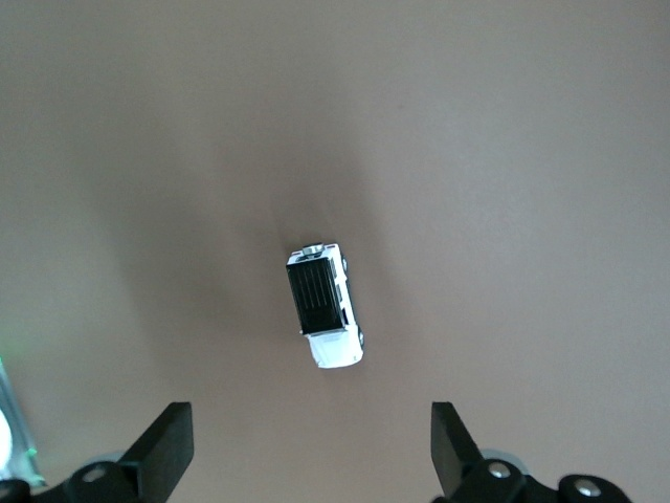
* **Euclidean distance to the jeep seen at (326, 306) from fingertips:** 218 millimeters
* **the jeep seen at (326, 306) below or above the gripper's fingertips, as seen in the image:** above
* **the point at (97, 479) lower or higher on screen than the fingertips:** lower
